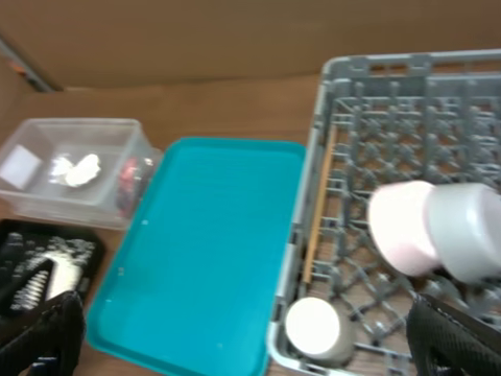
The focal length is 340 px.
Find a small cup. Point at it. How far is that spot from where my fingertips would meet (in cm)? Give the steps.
Where the fingertips would meet: at (243, 310), depth ≈ 9.5 cm
Small cup: at (317, 328), depth ≈ 34.9 cm
Ahead = object depth - fingertip depth = 34.9 - 9.5 = 25.4 cm
Right of the fingertips ≈ 7.6 cm
Down from the fingertips ≈ 11.2 cm
Total distance = sqrt(ahead^2 + right^2 + down^2) = sqrt(25.4^2 + 7.6^2 + 11.2^2) = 28.8 cm
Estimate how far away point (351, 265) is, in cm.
47.9
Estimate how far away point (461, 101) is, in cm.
54.2
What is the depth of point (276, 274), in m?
0.504
